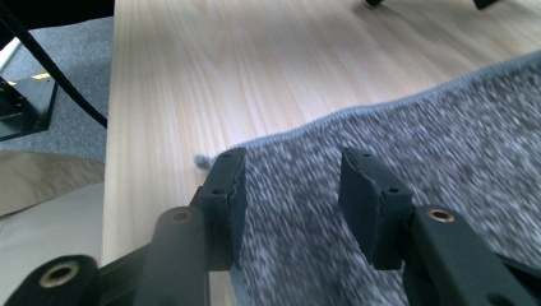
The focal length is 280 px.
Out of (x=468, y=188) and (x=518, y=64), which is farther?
(x=518, y=64)

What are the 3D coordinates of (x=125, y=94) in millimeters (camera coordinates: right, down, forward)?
(-92, -37, 176)

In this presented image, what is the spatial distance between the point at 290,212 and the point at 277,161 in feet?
0.091

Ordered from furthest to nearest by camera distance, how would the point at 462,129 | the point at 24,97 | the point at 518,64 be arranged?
the point at 24,97 → the point at 518,64 → the point at 462,129

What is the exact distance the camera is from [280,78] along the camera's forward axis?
6.80 inches

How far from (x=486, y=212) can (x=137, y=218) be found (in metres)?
0.153

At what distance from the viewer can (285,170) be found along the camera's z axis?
13.6 centimetres

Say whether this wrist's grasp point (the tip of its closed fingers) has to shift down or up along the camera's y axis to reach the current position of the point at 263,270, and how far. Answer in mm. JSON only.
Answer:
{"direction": "down", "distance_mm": 41}

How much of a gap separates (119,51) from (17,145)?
1182 mm

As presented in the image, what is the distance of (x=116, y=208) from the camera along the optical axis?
0.133m

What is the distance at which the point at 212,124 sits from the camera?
15.7cm

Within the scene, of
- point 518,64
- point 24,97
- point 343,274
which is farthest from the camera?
point 24,97

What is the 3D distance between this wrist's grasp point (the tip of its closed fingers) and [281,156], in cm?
2.9

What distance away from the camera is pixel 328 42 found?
18.9 cm

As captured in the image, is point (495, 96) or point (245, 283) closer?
point (245, 283)

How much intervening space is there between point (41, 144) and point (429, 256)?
1.320 metres

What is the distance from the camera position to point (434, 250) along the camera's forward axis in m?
0.057

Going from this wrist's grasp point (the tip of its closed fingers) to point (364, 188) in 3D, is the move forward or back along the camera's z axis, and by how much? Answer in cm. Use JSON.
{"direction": "back", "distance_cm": 3.4}

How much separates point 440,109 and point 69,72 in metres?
1.528

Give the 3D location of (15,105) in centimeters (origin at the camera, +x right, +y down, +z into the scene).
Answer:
(-101.3, -18.9, 109.9)

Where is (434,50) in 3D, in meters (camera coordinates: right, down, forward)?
(0.106, -0.066, 0.177)

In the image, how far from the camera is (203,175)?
13.9cm

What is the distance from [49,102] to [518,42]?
1.439 meters

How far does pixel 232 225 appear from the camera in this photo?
74 mm

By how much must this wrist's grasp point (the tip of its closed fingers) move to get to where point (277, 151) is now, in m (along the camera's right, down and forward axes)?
(-0.005, -0.007, 0.031)

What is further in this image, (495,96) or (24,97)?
(24,97)

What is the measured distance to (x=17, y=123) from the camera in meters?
1.080
